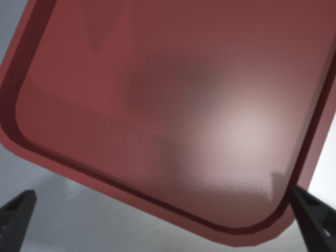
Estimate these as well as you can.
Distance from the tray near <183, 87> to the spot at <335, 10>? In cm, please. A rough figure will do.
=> roughly 7 centimeters
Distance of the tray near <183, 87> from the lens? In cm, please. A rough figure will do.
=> roughly 15 centimeters
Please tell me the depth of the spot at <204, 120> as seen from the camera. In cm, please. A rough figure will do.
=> roughly 14 centimeters
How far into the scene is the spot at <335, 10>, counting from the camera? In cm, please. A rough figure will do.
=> roughly 14 centimeters
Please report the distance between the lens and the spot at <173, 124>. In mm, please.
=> roughly 144 millimeters
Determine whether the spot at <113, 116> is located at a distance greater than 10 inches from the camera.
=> no
